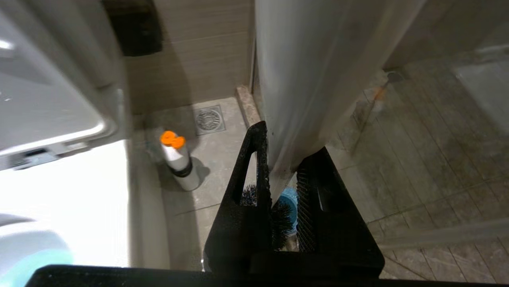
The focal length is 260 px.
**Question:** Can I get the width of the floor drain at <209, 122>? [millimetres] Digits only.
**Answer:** 93

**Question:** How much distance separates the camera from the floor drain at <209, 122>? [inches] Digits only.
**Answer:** 34.0

